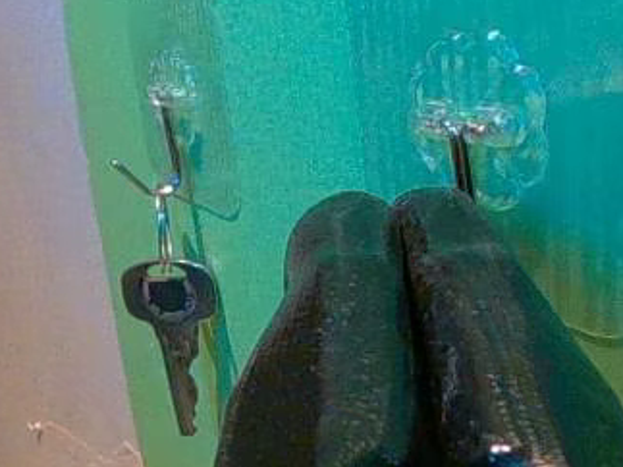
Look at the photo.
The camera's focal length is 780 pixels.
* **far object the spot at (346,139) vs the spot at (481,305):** the spot at (346,139)
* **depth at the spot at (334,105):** 14.3 cm
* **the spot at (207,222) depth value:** 19.9 cm
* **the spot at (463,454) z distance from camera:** 6.3 cm
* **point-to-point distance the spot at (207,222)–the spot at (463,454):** 14.3 cm
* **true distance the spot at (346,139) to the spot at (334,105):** 0.7 cm
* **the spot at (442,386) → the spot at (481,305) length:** 1.1 cm
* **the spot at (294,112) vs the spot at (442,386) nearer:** the spot at (442,386)
